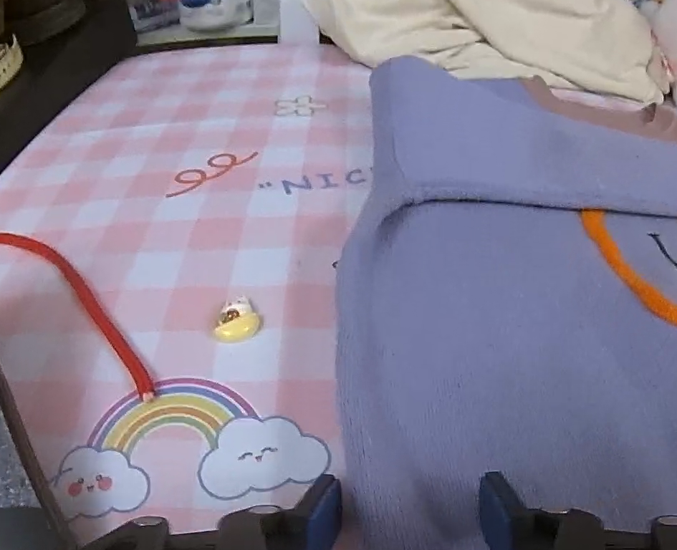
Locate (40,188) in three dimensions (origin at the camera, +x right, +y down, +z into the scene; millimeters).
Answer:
(-198, -63, 313)

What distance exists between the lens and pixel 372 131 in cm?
35.3

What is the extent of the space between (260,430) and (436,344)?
0.244 ft

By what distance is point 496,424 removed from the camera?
0.175m

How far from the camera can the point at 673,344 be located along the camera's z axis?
0.651 ft

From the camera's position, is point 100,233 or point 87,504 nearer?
point 87,504

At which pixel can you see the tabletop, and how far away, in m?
[183,207], 0.287 m

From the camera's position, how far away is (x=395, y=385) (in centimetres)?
18.8

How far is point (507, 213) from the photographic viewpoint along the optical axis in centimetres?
27.0

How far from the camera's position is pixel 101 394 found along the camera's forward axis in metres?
0.193

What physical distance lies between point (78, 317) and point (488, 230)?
19.9cm

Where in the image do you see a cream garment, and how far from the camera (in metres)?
(483, 21), 0.442 metres

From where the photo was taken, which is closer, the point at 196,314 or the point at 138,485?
the point at 138,485

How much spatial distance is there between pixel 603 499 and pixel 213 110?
357 mm

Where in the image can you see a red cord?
[89,303]

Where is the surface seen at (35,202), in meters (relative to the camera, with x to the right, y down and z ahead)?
(-0.194, -0.052, 0.302)

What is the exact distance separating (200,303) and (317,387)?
0.069m

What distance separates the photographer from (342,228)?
0.882ft

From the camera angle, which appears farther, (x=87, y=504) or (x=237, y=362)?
(x=237, y=362)

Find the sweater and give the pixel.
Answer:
[555, 364]

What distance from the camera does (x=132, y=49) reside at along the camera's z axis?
0.531 m
